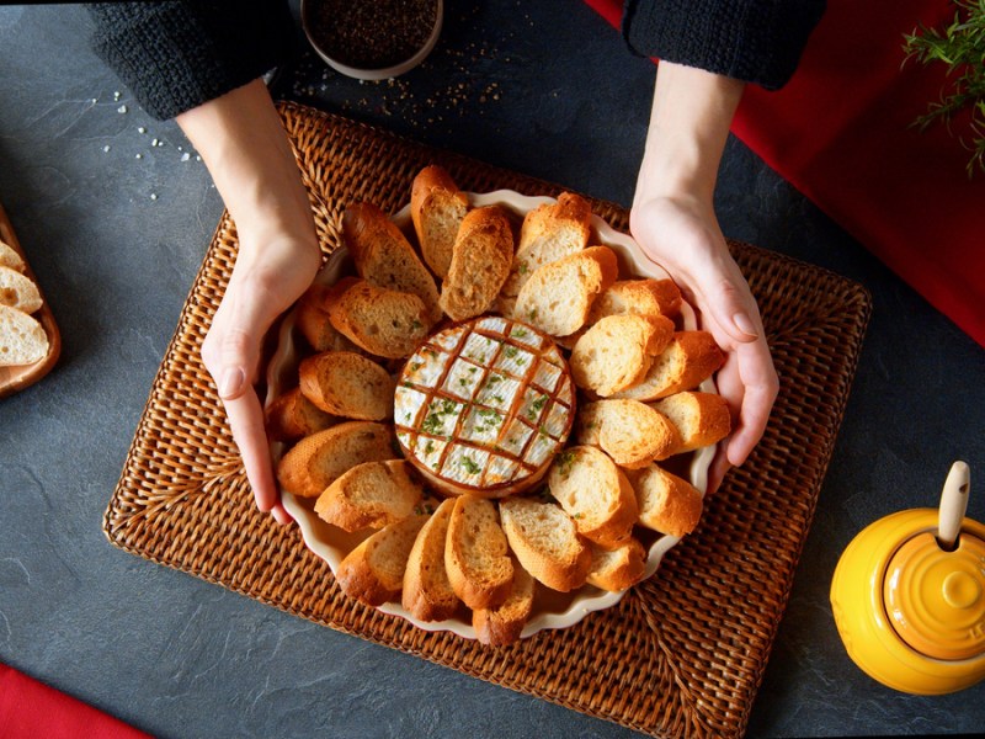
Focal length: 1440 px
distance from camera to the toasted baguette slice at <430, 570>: 86 centimeters.
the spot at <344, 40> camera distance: 107 centimeters.
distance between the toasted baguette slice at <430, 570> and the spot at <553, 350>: 16 centimeters.
